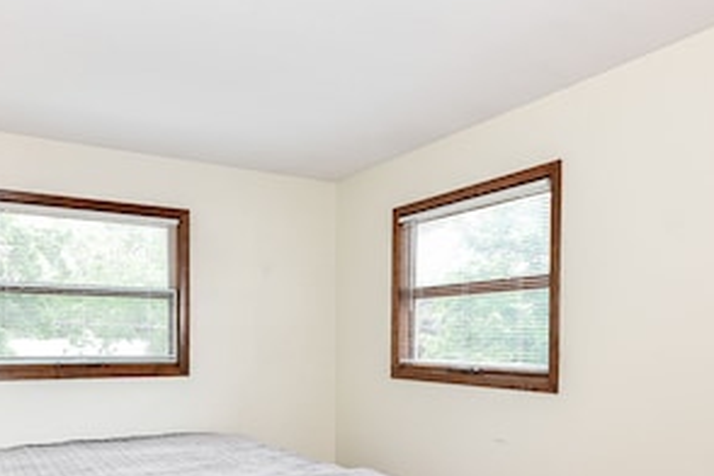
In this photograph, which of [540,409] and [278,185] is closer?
[540,409]

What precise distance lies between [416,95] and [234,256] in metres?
1.72

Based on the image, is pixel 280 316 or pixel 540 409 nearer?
pixel 540 409

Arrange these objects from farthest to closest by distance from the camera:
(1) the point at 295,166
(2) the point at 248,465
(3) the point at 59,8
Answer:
(1) the point at 295,166
(2) the point at 248,465
(3) the point at 59,8

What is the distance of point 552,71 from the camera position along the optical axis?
9.76 ft

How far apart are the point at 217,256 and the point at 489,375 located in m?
1.91

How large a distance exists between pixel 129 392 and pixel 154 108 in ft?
5.47

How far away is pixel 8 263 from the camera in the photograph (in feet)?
11.9

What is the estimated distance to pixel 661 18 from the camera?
8.28 ft

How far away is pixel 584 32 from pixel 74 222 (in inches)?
111

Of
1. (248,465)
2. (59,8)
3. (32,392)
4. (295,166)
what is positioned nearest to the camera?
(59,8)

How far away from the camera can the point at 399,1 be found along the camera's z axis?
2.39 m

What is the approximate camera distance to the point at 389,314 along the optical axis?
410 centimetres

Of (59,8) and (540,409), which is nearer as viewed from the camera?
(59,8)

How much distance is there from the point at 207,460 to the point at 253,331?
1410 mm

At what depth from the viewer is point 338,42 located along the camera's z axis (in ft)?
8.80

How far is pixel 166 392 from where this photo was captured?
3970 millimetres

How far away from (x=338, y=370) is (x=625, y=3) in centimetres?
294

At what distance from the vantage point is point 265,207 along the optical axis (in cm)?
450

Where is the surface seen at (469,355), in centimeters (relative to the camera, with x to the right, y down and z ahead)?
(61, 65, 356)

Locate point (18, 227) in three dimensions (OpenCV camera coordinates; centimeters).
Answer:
(-189, -4, 369)

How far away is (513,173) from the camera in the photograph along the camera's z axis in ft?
11.1

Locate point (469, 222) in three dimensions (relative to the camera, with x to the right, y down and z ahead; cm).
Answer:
(61, -6, 370)
